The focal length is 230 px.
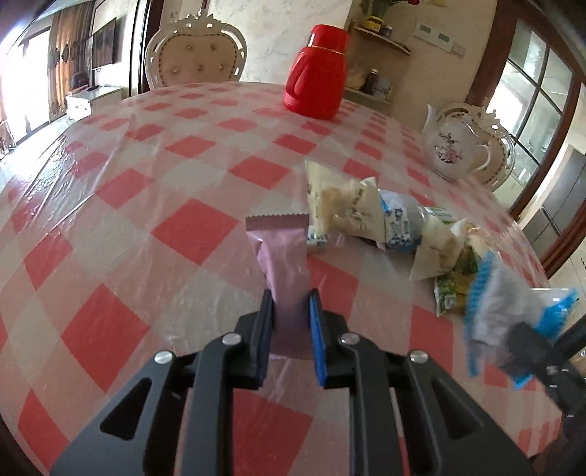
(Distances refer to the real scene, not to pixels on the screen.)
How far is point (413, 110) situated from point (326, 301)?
138.4 cm

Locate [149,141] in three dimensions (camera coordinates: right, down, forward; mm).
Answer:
(-205, -142, 253)

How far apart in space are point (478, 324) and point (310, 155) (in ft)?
0.953

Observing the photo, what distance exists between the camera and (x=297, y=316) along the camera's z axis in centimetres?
11.2

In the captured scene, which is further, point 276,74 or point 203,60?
point 276,74

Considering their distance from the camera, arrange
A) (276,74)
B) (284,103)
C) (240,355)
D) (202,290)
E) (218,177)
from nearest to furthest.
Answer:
(240,355)
(202,290)
(218,177)
(284,103)
(276,74)

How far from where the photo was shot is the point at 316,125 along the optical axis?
424mm

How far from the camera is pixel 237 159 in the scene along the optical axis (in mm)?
258

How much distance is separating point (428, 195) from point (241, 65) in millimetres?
1163

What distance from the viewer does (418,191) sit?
329 mm

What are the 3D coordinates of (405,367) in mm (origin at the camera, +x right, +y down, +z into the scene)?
(41, 45, 64)

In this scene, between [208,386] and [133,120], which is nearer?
[208,386]

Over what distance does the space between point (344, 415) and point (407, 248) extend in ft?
0.474

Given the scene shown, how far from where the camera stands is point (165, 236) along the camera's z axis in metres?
0.160

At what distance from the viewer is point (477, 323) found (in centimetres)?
9.0

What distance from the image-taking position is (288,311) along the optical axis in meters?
0.112

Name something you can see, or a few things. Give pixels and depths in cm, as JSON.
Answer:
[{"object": "red thermos jug", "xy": [317, 86], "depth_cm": 40.3}, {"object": "white flowered teapot", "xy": [458, 150], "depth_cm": 36.8}, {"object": "pink snack wrapper", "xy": [282, 253], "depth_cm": 12.0}, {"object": "red-and-white checked table", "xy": [154, 205], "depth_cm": 17.8}]

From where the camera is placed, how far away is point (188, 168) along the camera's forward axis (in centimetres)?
22.6
